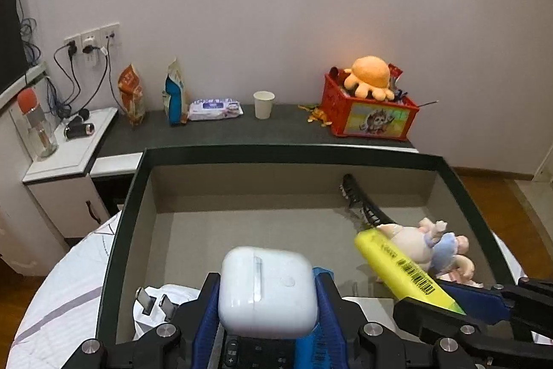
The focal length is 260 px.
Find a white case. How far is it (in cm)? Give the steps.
Location: (266, 298)
Endpoints: (219, 289), (316, 296)
Apparent size = sqrt((316 - 219)**2 + (296 - 289)**2) = 97 px
Actual size ~ 3.9 cm
Distance from the camera = focal length * actual size / apparent size = 260 * 3.9 / 97 = 10.5 cm
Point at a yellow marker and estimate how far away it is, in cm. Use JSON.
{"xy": [391, 265], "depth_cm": 13.3}
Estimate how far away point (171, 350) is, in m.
0.069
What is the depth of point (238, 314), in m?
0.092
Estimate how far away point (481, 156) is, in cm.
137.1
